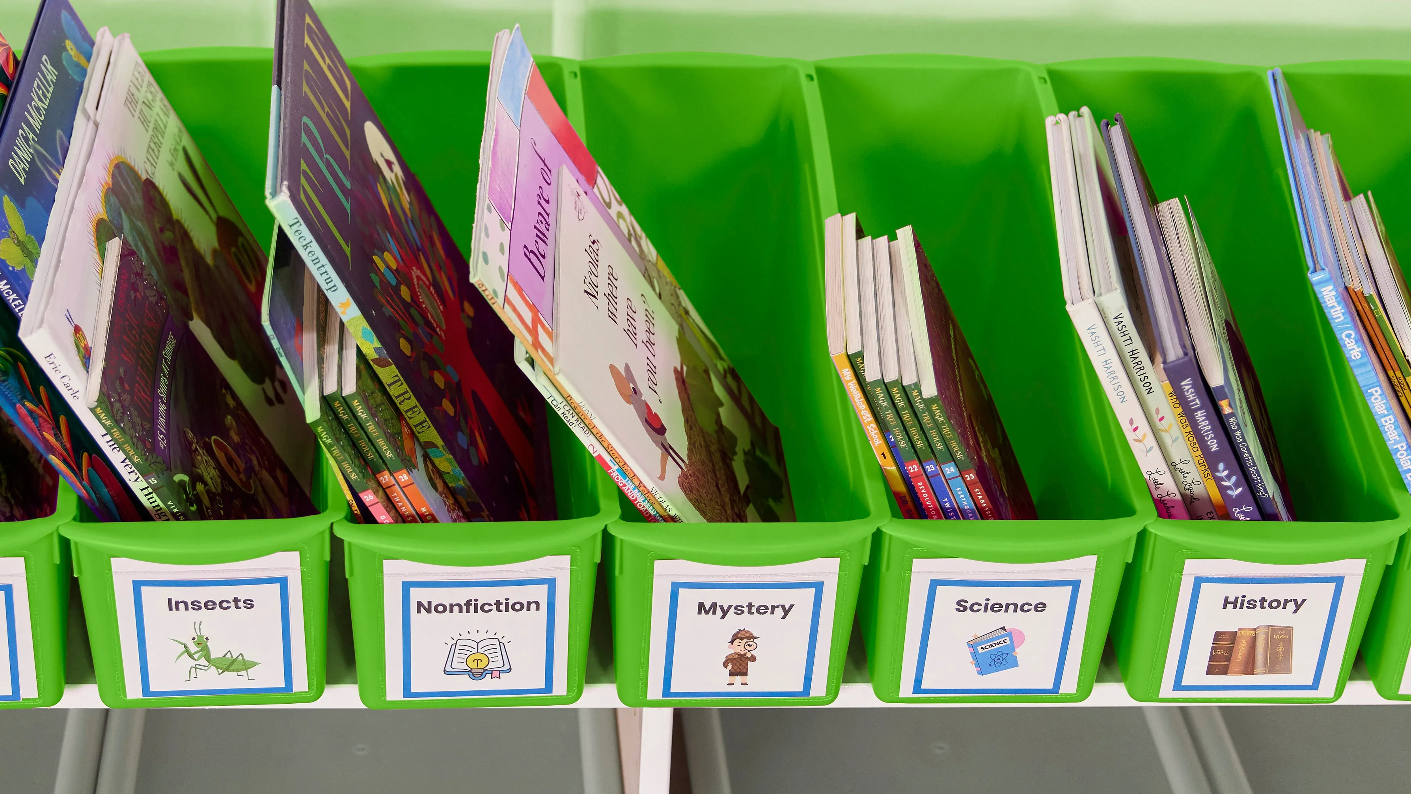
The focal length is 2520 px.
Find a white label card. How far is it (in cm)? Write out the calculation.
Position in the image: (1260, 630)
Endpoints: (1167, 653), (1355, 606)
Span in the image = sqrt((1355 - 1167)**2 + (653 - 606)**2) = 194 px
Real span ~ 9.5 cm
Distance from the camera = focal length * real span / span in the image = 2520 * 9.5 / 194 = 123.4 cm
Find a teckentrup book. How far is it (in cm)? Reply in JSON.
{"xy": [399, 279], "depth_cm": 126.8}
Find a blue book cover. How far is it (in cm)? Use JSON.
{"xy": [27, 153], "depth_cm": 120.1}
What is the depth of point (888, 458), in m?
1.240
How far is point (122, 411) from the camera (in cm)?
117.0
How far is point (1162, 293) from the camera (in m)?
1.256
